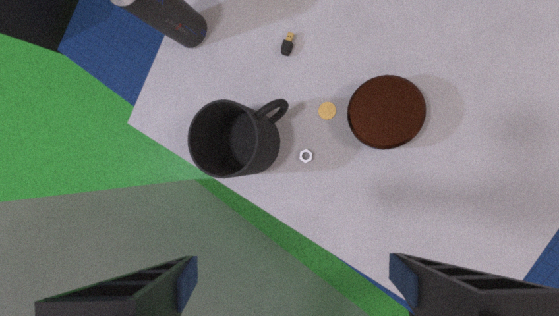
> Is the robot's tool lined up with the mug at 235,138, allowing 0.04 meters of error?
no
> Is the robot's tool lined up with the nut at 302,154, allowing 0.03 meters of error?
no
> Which way is the can at 169,19 from the hand, and how far along each of the hand's axes? (in m)
I'd say 0.137 meters to the left, 0.209 meters up and 0.243 meters forward.
> hey which is nearer the gripper tips, the coin at 327,110 or the plug at 287,45?
I'd say the coin.
> what in-plane offset gets the end effector aligned with the can at 386,112 in the wrist cam view
(in m)
Move 0.119 meters to the right and 0.090 meters up.
> How much should the end effector move right or left, up or down, and forward or back to get to the spot at pixel 251,172? (in m)
Move the gripper 0.036 meters to the left, 0.018 meters up and 0.227 meters forward.
> how far sideways is the spot at pixel 338,133 from the tool tip
(in m)
Probably 0.077 meters to the right.
> How far in front of the end effector tip, along its axis, is the can at 386,112? (in m)
0.193 meters from the fingertips.
